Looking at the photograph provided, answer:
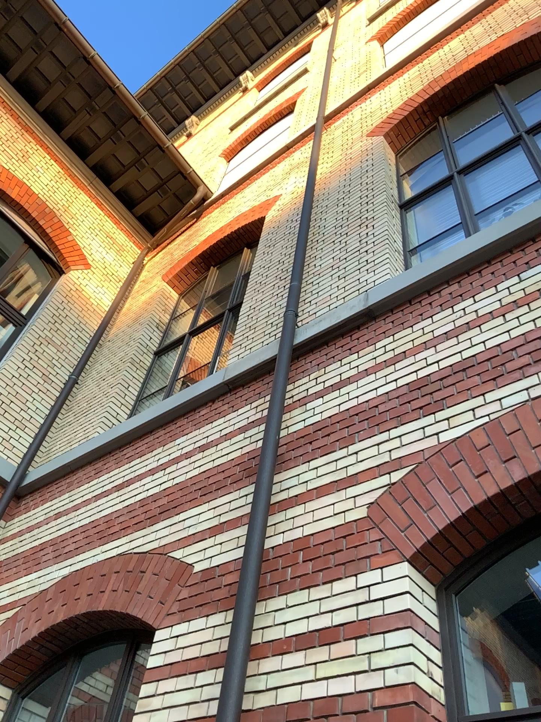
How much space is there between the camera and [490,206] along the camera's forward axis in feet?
15.9

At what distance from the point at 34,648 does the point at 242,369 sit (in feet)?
7.94

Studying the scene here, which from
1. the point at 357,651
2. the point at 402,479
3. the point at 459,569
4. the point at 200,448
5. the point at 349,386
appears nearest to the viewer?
the point at 357,651

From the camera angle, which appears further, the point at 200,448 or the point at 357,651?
the point at 200,448

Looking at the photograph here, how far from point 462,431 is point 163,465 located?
8.03ft

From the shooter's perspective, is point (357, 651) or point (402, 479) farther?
point (402, 479)

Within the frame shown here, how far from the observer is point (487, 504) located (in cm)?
254

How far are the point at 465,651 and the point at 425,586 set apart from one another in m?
0.52

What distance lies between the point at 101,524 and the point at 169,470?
2.29ft

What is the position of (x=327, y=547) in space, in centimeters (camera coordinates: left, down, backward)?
(-28, 93, -287)

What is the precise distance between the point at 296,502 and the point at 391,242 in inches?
94.6

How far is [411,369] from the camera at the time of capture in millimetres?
3395

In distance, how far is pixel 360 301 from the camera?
4062 millimetres

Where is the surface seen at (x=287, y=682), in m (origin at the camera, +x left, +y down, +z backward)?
(-0.07, 1.37, -2.49)

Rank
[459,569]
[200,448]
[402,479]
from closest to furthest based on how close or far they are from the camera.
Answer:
[459,569] < [402,479] < [200,448]

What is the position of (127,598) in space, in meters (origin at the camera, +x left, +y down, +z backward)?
(0.88, 1.50, -3.70)

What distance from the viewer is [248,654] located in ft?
8.64

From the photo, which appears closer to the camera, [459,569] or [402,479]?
[459,569]

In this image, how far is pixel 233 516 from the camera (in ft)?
11.5

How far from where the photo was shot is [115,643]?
4.09 m

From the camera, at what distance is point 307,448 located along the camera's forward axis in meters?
3.46

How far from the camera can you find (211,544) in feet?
11.4

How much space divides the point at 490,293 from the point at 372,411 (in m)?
0.95
